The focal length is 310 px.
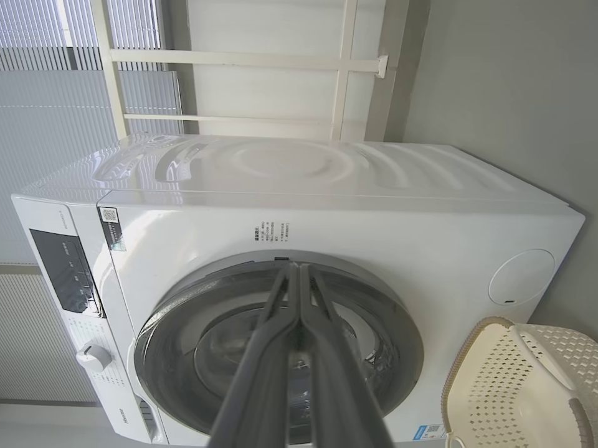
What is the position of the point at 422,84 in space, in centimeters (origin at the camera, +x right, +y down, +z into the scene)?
(36.1, -40.7, 88.3)

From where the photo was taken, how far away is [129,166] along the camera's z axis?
0.47m

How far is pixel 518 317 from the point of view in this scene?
1.542 feet

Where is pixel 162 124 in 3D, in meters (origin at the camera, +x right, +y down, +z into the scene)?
(-0.479, -0.348, 1.042)

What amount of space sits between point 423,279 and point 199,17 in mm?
1044

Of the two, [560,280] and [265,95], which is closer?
[560,280]

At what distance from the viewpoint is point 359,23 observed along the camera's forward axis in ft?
3.33

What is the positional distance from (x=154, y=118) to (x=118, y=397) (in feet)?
2.69

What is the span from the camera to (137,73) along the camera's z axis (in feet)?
3.20

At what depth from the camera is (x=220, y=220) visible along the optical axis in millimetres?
377

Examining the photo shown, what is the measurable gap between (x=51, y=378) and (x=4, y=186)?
4.290 ft

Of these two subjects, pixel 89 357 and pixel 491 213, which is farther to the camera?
pixel 89 357

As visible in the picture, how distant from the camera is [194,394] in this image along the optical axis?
19.70 inches

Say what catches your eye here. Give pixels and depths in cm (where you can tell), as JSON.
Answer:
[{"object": "basket", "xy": [545, 386]}, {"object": "machine", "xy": [390, 205], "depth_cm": 39.7}, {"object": "control panel", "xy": [59, 267], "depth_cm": 41.1}]

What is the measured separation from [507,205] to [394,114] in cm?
63.9

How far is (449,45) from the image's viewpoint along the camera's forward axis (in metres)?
0.76

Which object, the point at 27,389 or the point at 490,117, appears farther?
the point at 27,389

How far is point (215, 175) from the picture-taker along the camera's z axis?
0.46 metres
